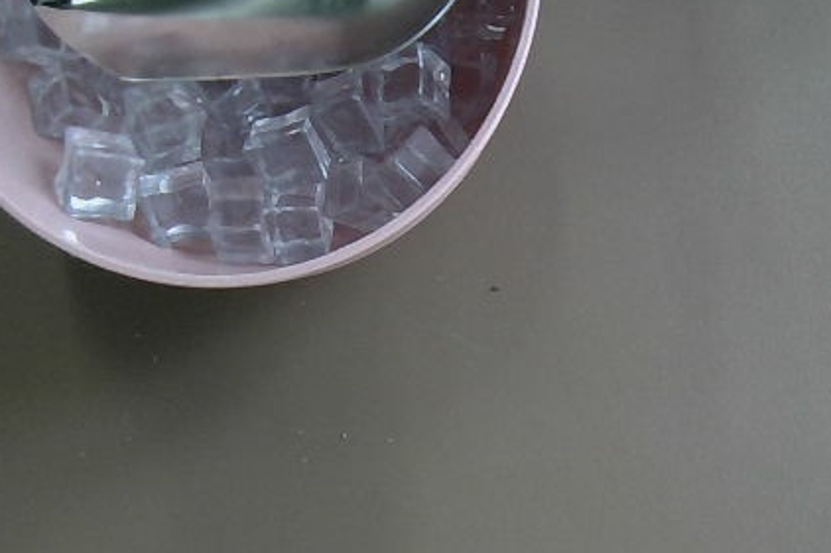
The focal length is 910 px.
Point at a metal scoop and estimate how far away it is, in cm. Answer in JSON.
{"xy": [152, 10], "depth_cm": 28.1}
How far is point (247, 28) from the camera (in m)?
0.280
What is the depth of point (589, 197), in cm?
37.0
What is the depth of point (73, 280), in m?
0.373
